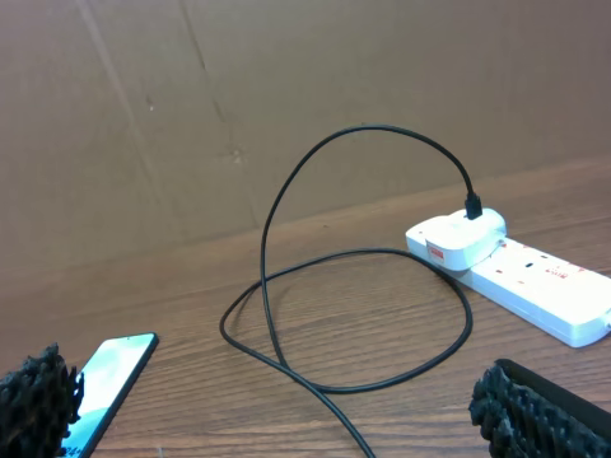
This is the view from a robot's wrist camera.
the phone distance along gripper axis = 0.255 m.
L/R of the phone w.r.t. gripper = Left.
